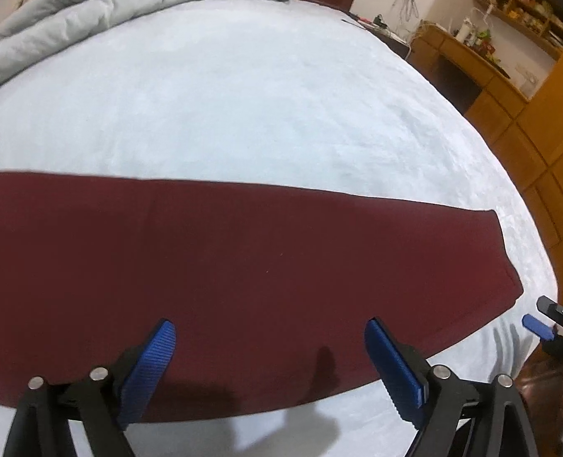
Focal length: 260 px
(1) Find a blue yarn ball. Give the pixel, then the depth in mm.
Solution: I don't see the blue yarn ball anywhere in the frame.
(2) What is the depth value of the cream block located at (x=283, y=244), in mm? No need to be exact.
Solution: I can't see the cream block here.
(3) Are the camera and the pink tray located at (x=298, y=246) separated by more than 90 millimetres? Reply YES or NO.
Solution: I don't see a pink tray.
